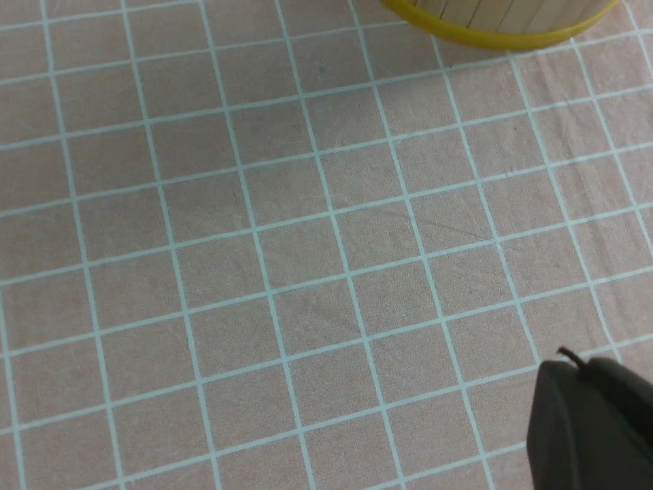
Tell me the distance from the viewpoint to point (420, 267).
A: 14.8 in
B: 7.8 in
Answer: A
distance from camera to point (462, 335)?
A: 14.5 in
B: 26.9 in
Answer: A
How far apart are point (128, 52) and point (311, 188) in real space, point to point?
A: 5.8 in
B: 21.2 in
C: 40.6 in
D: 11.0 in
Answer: A
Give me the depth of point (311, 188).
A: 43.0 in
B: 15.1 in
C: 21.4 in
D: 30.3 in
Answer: B
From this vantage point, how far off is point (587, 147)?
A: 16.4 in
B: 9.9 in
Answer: A
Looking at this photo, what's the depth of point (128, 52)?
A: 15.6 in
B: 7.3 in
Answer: A
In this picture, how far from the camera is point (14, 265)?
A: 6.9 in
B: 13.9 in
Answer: B
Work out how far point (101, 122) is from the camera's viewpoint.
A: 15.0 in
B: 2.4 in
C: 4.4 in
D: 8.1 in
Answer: A
